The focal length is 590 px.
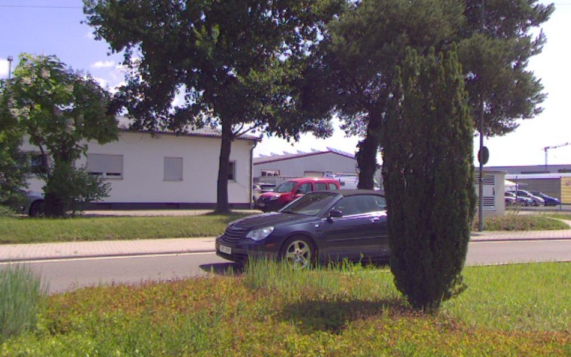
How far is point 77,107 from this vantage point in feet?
62.1

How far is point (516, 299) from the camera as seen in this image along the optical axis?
741cm

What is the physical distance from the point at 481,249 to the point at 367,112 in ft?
25.5

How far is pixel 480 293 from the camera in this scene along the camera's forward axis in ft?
26.8

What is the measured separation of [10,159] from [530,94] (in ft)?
54.9

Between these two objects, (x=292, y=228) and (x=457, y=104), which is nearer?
(x=457, y=104)

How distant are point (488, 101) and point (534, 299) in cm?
1475

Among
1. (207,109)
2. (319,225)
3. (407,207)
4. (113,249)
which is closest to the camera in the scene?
(407,207)

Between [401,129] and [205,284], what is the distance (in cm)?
289

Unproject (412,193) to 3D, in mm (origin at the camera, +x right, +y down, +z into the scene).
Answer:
(1363, 157, 6398)

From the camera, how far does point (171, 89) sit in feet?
87.7

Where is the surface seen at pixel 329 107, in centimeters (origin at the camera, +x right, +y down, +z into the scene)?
(153, -234, 2036)

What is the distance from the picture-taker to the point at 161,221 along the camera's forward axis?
15849 millimetres

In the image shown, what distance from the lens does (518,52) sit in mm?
17991

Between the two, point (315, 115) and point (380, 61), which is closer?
point (380, 61)

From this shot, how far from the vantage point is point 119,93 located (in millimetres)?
21283

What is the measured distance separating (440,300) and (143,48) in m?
17.0

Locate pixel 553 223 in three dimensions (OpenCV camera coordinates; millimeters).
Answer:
(9874, 1593, 22027)

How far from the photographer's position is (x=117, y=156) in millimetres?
31207

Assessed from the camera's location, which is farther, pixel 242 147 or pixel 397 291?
pixel 242 147

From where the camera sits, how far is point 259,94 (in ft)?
69.9

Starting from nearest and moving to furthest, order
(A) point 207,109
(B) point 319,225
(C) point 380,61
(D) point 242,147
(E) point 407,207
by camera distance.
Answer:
(E) point 407,207 → (B) point 319,225 → (C) point 380,61 → (A) point 207,109 → (D) point 242,147

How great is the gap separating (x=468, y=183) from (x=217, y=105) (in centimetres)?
1568
